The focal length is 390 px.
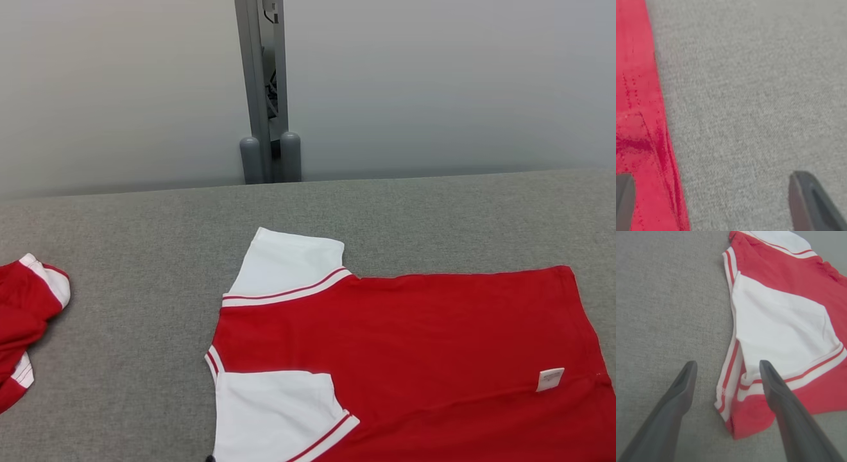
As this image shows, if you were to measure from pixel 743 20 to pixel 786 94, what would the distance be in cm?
7.1

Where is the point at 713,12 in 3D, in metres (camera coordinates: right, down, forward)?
(-0.012, -0.064, 0.253)

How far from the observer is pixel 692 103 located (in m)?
0.191

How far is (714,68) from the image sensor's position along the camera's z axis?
0.690 feet

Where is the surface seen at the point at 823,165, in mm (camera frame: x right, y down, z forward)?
(38, 21, 164)

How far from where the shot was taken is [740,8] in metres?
0.257

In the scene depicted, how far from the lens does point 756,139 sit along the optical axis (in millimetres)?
174

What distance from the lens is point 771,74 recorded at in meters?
0.206

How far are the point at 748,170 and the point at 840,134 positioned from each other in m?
0.046

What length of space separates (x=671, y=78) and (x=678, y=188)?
0.237ft

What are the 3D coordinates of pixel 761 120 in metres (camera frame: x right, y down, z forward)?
(0.014, 0.003, 0.182)

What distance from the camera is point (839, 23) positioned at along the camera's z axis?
242 mm

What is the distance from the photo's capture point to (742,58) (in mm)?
217

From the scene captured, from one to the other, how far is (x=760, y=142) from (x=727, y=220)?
4.1cm

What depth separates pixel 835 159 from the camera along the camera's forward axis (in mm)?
167

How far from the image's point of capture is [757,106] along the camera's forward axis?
0.188 metres
